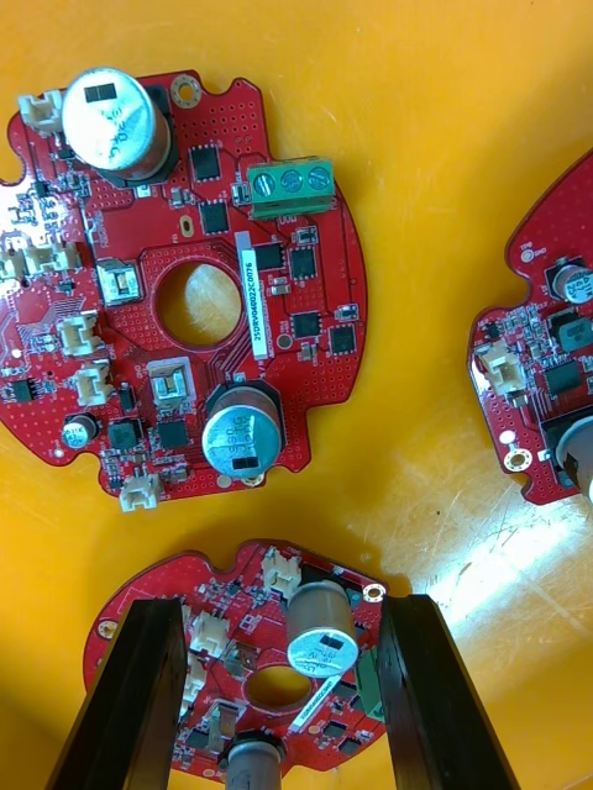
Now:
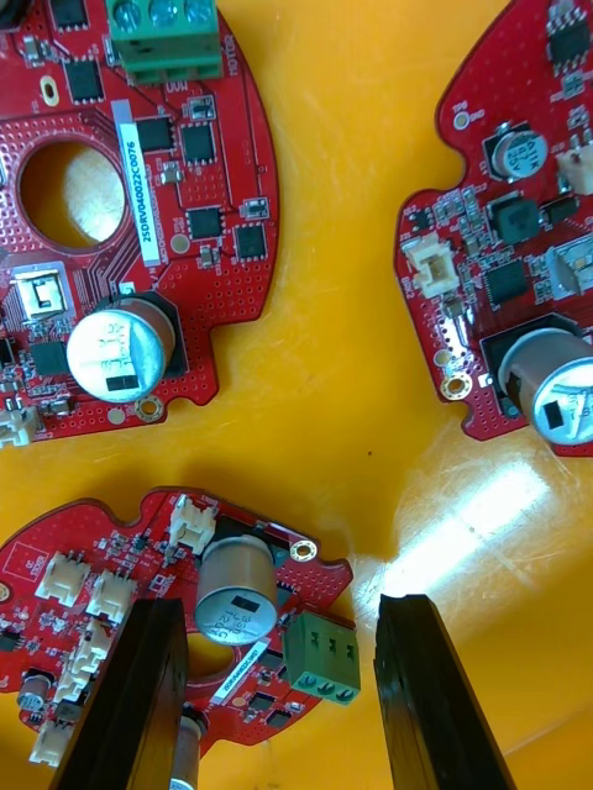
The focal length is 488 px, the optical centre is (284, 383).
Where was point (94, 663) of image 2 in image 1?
[193, 693]
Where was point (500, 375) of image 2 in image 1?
[558, 453]
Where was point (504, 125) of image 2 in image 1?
[562, 259]
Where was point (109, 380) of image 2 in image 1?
[234, 460]
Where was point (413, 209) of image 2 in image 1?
[485, 322]
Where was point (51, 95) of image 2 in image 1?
[187, 229]
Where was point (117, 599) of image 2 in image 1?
[216, 636]
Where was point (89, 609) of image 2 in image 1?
[192, 645]
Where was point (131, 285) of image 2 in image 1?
[243, 375]
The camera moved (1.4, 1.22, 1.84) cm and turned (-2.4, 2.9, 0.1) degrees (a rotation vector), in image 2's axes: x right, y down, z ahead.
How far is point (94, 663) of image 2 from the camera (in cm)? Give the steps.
Same point in image 1: (193, 693)
Lens distortion: small
Corrected for the turn = (193, 693) rotated by (2.4, -2.9, -0.1) degrees = (170, 668)
Disparity in x = 170 − 94 = 76 px
Pixels from centre = 170 − 284 = -114 px
Depth = (focal length × move right − pixels from centre × move ahead) ÷ disparity = (488 × 1.4 − (-114) × 1.84) ÷ 76 = (683.2 − (-209.76)) ÷ 76 = 892.96 ÷ 76 = 11.7 cm
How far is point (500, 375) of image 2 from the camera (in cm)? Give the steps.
Same point in image 1: (558, 453)
Lens distortion: small
Corrected for the turn = (558, 453) rotated by (2.4, -2.9, -0.1) degrees = (525, 430)
Disparity in y = 430 − 375 = 55 px
Pixels from centre = 430 − 383 = 47 px
Depth = (focal length × move down − pixels from centre × move ahead) ÷ disparity = (488 × 1.22 − 47 × 1.84) ÷ 55 = (595.36 − 86.48) ÷ 55 = 508.88 ÷ 55 = 9.3 cm
